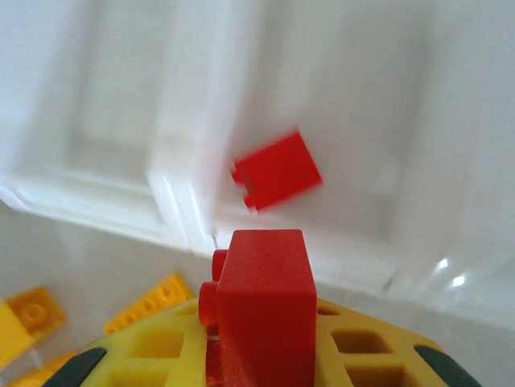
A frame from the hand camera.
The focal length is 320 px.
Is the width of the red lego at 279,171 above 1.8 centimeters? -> Yes.
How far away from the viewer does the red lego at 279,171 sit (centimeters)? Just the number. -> 16.7
